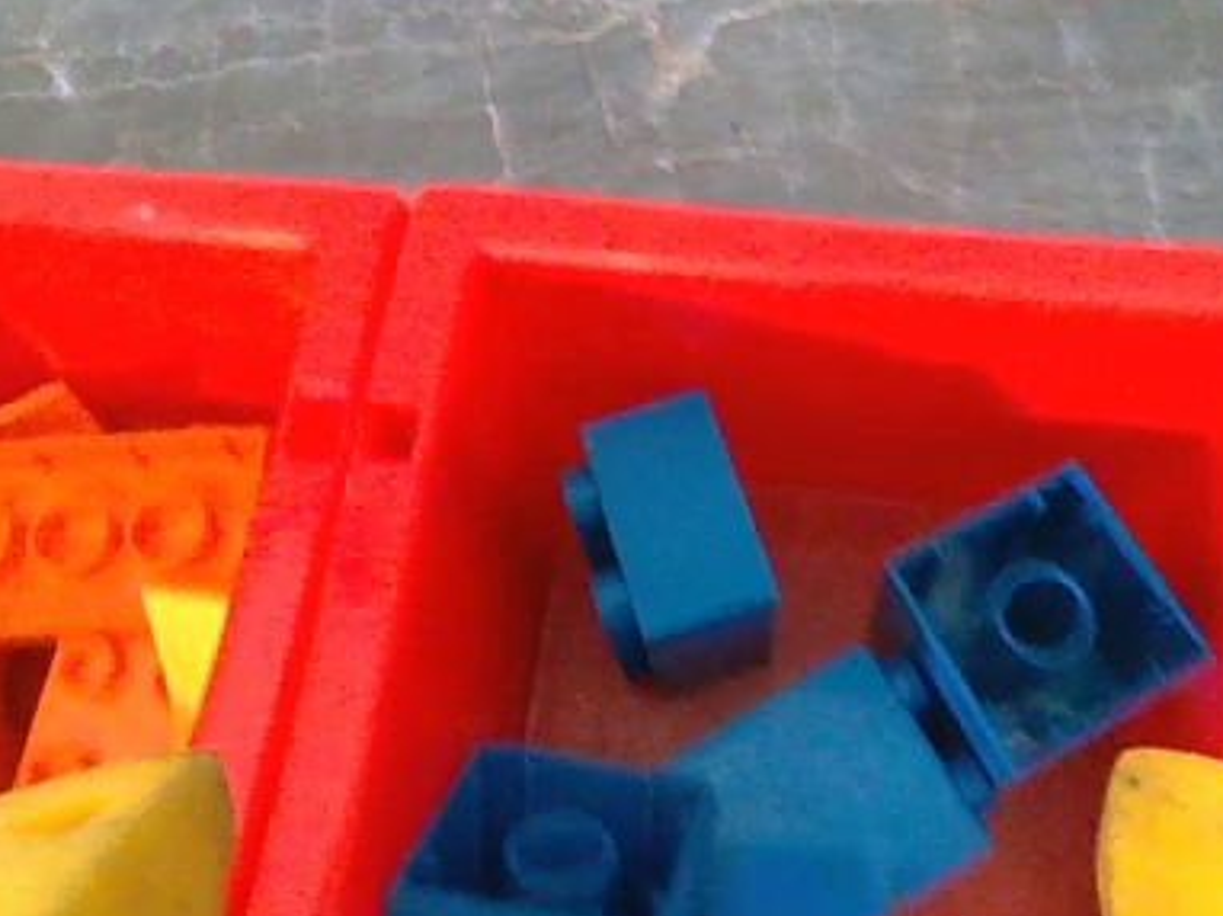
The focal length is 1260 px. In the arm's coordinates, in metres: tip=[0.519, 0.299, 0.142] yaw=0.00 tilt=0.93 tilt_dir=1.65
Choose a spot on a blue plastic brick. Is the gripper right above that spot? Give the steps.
Blue plastic brick: at (686, 590)
Spot straight below the gripper: (732, 879)
Gap right in the picture ~ -0.004 m
Gap up in the picture ~ 0.035 m
Picture right, in the arm's axes = (cos(yaw), sin(yaw)) = (cos(0.00), sin(0.00)) = (1.000, 0.000)
Picture up, in the arm's axes = (-sin(yaw), cos(yaw)) = (0.000, 1.000)
Move = gap right * picture right + gap up * picture up = -0.004 * (1.000, 0.000) + 0.035 * (0.000, 1.000) = (-0.004, 0.035) m
New position = tip + move = (0.519, 0.299) + (-0.004, 0.035) = (0.515, 0.334) m
Length of the move = sqrt((-0.004)**2 + 0.035**2) = 0.035 m
Lined up (within 0.02 m)? 0.035 >= 0.02, so no
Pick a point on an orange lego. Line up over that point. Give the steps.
Orange lego: at (1, 542)
Spot straight below the gripper: (732, 879)
Gap right in the picture ~ -0.114 m
Gap up in the picture ~ 0.050 m
Picture right, in the arm's axes = (cos(yaw), sin(yaw)) = (cos(0.00), sin(0.00)) = (1.000, 0.000)
Picture up, in the arm's axes = (-sin(yaw), cos(yaw)) = (0.000, 1.000)
Move = gap right * picture right + gap up * picture up = -0.114 * (1.000, 0.000) + 0.050 * (0.000, 1.000) = (-0.114, 0.050) m
New position = tip + move = (0.519, 0.299) + (-0.114, 0.050) = (0.405, 0.349) m
Length of the move = sqrt((-0.114)**2 + 0.050**2) = 0.124 m
Lined up already (within 0.02 m)? 0.124 >= 0.02, so no
